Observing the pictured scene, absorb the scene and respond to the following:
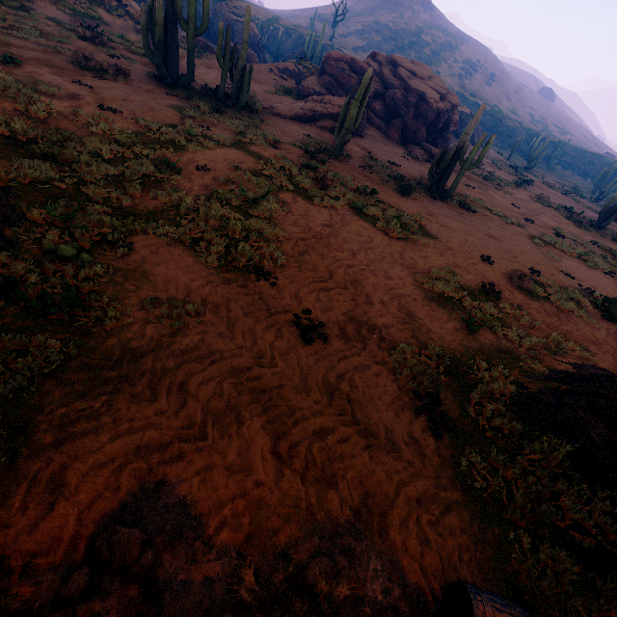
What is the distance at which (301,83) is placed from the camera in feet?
80.1

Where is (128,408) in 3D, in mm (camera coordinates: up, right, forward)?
(-1111, -2001, 3434)

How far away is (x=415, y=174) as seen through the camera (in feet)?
56.3

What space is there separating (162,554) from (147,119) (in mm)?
12175

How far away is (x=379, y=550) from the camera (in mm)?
3014

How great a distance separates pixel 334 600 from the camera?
8.08 ft

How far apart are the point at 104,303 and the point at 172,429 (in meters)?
2.23

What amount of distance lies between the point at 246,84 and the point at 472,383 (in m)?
16.1

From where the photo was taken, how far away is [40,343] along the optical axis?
356 centimetres

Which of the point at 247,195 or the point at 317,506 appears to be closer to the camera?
the point at 317,506

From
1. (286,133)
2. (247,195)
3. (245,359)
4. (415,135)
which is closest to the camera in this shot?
(245,359)

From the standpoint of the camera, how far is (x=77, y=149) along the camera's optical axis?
7430 mm

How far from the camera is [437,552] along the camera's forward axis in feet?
10.4

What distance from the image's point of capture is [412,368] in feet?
17.6

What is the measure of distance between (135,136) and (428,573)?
36.7 feet

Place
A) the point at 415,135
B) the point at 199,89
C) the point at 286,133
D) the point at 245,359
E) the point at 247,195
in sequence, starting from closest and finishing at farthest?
the point at 245,359 < the point at 247,195 < the point at 286,133 < the point at 199,89 < the point at 415,135

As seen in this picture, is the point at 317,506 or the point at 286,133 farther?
the point at 286,133

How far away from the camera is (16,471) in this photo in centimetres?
260

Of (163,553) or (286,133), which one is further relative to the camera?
(286,133)

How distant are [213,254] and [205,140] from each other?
664cm

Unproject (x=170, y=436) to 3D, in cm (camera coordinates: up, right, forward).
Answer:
(-139, -150, 335)

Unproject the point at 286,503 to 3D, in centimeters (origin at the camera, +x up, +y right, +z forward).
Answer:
(-192, -21, 304)

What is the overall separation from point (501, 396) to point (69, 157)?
1006cm
